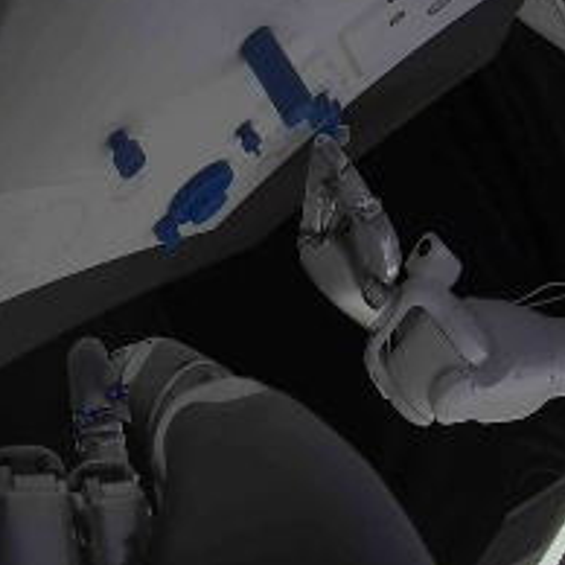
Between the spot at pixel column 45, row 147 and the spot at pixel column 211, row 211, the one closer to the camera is the spot at pixel column 45, row 147.
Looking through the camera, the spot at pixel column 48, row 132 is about thirteen centimetres away.
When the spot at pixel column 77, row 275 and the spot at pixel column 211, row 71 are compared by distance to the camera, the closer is the spot at pixel column 211, row 71.
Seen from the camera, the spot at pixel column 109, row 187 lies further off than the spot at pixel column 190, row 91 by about four centimetres.
